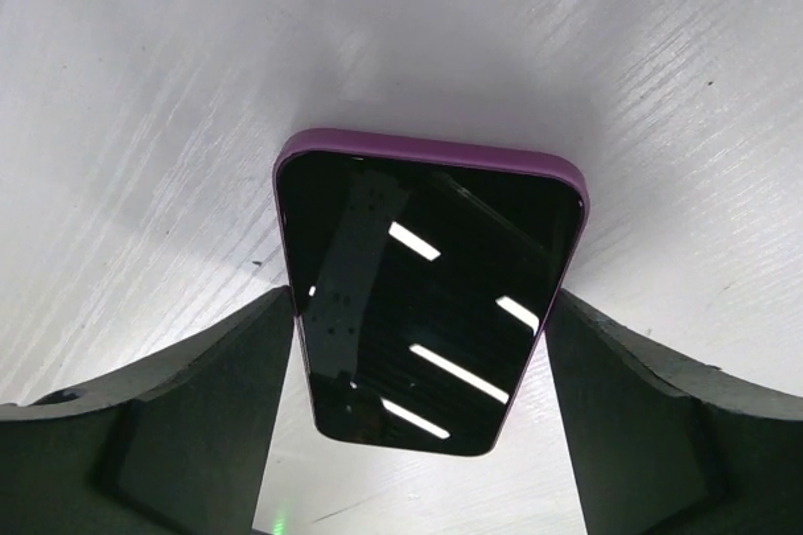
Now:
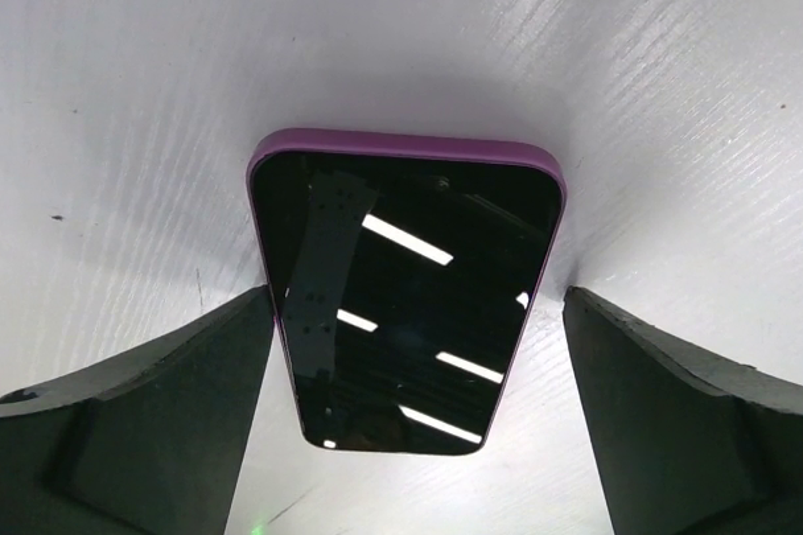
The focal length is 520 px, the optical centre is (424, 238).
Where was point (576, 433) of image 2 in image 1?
hidden
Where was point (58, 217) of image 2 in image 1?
[260, 262]
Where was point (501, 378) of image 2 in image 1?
hidden
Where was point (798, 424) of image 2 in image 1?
on the gripper
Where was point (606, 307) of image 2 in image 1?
on the gripper
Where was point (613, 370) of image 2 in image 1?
on the gripper
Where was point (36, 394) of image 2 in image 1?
on the gripper
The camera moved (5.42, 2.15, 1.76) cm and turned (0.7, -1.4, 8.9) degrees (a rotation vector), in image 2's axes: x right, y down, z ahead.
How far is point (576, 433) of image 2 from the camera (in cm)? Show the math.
In image 1: hidden, so can't triangulate
Estimated depth ≈ 21.5 cm
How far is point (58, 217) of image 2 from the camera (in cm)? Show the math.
In image 1: (260, 262)
Lens distortion: small
Without the rotation = (260, 262) rotated by (-0.7, 1.4, -8.9) degrees = (280, 292)
Disparity in x = 280 - 58 = 222 px
Pixels from centre = 280 - 424 = -144 px
Depth = (focal length × move right - pixels from centre × move ahead) / disparity = (520 × 5.42 - (-144) × 1.76) / 222 = (2818.4 - (-253.44)) / 222 = 3071.84 / 222 = 13.8 cm
